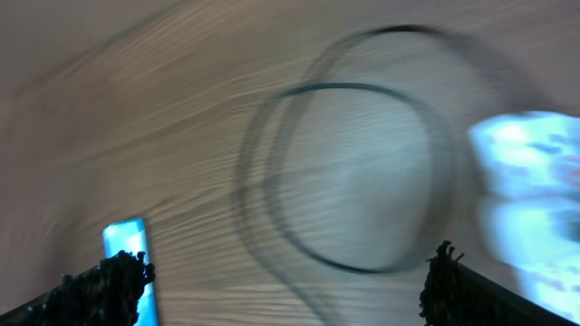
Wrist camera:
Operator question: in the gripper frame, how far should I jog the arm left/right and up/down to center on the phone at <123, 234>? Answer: left 23.1 cm, down 19.1 cm
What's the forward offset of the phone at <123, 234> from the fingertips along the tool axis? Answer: 25.6 cm
